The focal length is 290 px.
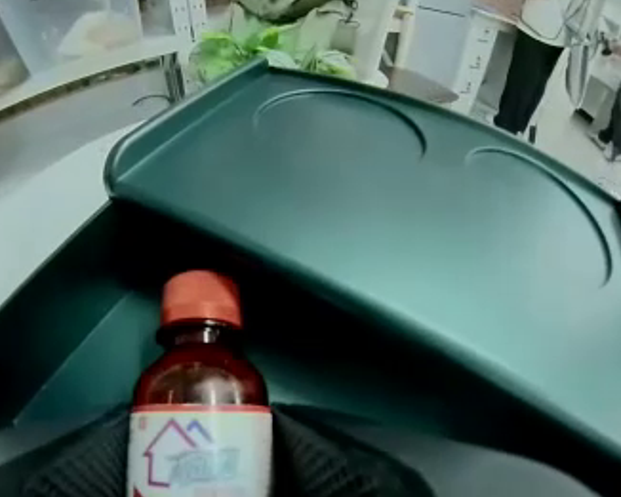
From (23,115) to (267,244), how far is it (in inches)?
69.65

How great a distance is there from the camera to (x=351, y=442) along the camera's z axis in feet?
0.218

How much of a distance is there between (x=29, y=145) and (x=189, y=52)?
107.7cm

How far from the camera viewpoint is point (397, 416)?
0.122 m

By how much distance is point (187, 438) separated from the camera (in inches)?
2.46

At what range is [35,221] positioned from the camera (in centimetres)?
15.5

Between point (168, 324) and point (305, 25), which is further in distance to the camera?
point (305, 25)

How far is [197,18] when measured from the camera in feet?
2.371

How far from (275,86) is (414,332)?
15.0cm

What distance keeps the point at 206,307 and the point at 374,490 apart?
0.230 ft

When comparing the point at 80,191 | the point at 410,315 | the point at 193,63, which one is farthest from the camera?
the point at 193,63

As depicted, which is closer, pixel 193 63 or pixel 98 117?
pixel 193 63

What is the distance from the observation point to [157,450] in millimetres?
60

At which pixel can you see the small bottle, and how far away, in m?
[199,438], 0.063 m

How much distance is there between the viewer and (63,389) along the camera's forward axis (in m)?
0.094

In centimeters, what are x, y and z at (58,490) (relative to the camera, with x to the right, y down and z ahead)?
(-5.3, 5.8, 3.6)

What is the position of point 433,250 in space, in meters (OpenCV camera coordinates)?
(0.039, 0.000, 0.096)

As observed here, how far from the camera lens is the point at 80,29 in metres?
0.532
